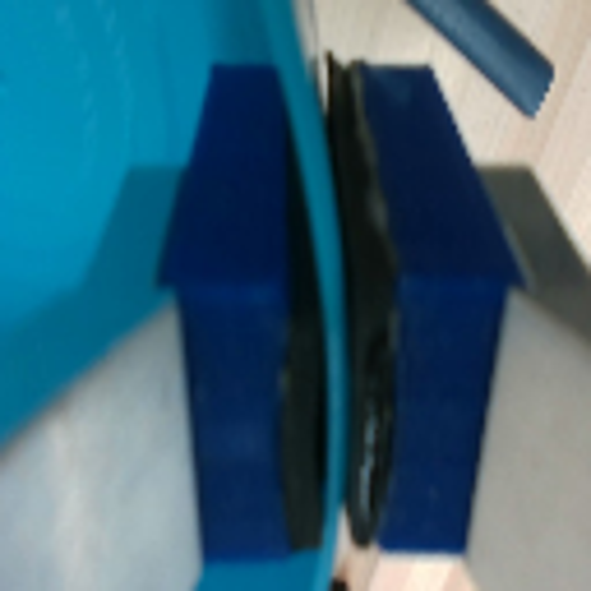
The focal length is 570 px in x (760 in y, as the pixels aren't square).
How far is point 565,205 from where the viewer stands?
41.9 centimetres

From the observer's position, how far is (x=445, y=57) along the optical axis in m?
0.393

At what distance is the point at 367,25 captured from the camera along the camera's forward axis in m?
0.390

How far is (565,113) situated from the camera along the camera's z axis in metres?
0.397

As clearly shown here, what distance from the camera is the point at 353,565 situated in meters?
0.529

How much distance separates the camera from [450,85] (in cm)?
39.8

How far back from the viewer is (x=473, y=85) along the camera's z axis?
0.396 meters

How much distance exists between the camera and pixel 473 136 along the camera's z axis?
40.8 centimetres

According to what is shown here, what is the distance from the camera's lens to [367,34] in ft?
1.288
